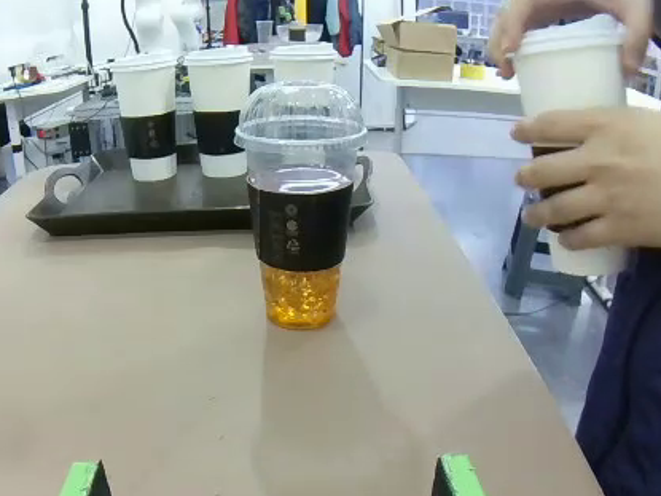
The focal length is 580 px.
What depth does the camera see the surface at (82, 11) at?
approximately 2.34 m
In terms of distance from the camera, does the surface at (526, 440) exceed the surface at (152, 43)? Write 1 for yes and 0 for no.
0
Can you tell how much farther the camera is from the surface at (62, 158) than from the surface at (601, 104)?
approximately 2.61 m
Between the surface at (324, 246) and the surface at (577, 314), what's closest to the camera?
the surface at (324, 246)
